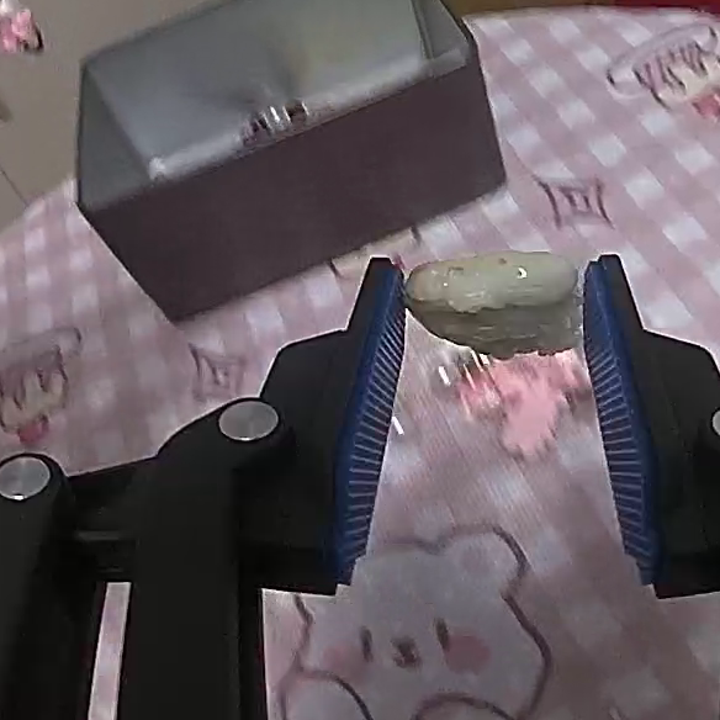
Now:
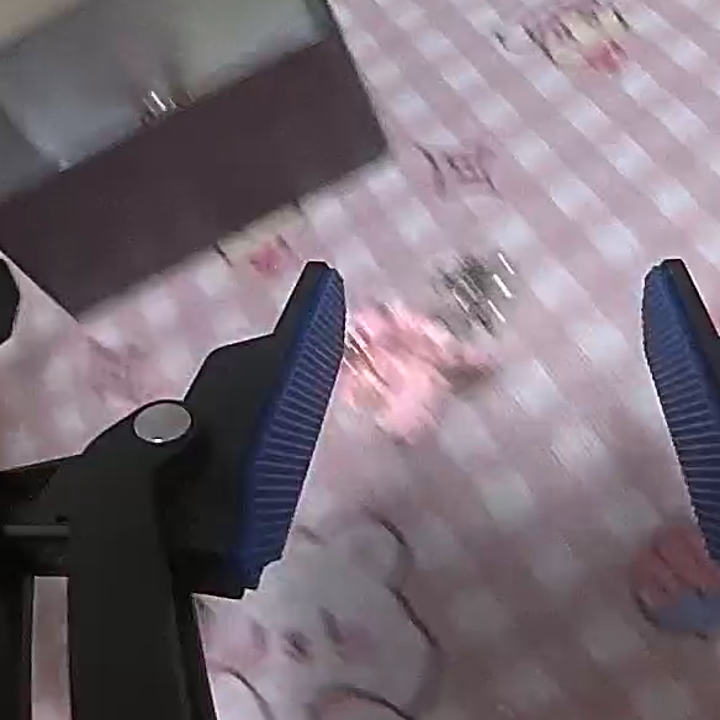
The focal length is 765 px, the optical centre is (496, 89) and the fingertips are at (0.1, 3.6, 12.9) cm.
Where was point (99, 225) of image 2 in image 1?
[207, 234]
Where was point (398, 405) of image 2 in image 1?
[517, 421]
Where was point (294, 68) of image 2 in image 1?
[421, 93]
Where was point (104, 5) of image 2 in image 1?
[220, 15]
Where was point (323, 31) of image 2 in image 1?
[453, 59]
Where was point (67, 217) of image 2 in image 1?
[173, 225]
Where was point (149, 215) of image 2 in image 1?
[261, 228]
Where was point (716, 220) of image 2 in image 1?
out of view
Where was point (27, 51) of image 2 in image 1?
[139, 53]
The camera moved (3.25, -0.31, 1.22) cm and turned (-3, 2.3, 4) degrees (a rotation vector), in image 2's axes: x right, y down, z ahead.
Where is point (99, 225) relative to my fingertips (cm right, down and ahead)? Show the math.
Same point in image 1: (207, 234)
Lens distortion: too large to triangulate
Depth by eye ≈ 22.7 cm
Right of the camera ≈ -13.2 cm
Down from the camera ≈ 4.5 cm
From the fingertips = (right, down, depth) − fingertips = (-13.2, 4.5, 22.7) − (0.1, 3.6, 12.9) = (-13.3, 0.9, 9.8) cm
Is that point where the fingertips would close? no
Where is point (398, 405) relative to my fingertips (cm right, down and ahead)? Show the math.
Same point in image 1: (517, 421)
Lens distortion: too large to triangulate
Depth by eye ≈ 20.6 cm
Right of the camera ≈ -2.8 cm
Down from the camera ≈ 9.1 cm
From the fingertips = (right, down, depth) − fingertips = (-2.8, 9.1, 20.6) − (0.1, 3.6, 12.9) = (-2.9, 5.5, 7.7) cm
Is that point where the fingertips would close? no
